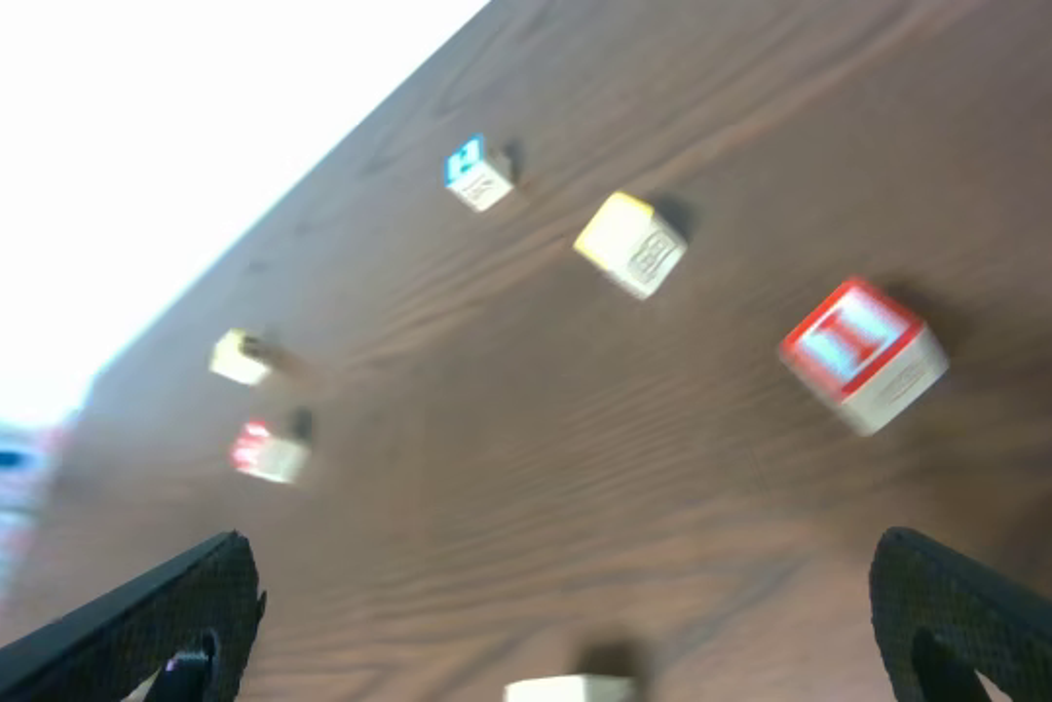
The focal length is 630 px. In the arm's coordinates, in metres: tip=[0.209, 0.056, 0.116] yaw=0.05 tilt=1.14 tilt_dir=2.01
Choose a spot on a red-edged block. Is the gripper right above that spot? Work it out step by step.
Red-edged block: at (862, 351)
Where the gripper would land: (849, 660)
Error right in the picture ≈ 0.032 m
Error up in the picture ≈ 0.077 m
Picture right, in the arm's axes = (cos(yaw), sin(yaw)) = (cos(0.05), sin(0.05)) = (0.999, 0.050)
Picture up, in the arm's axes = (-sin(yaw), cos(yaw)) = (-0.050, 0.999)
Move = error right * picture right + error up * picture up = 0.032 * (0.999, 0.050) + 0.077 * (-0.050, 0.999) = (0.028, 0.079) m
Goal = tip + move = (0.209, 0.056) + (0.028, 0.079) = (0.237, 0.135) m
Length of the move = sqrt(0.028^2 + 0.079^2) = 0.084 m
Lined up (within 0.02 m)? 0.084 >= 0.02, so no
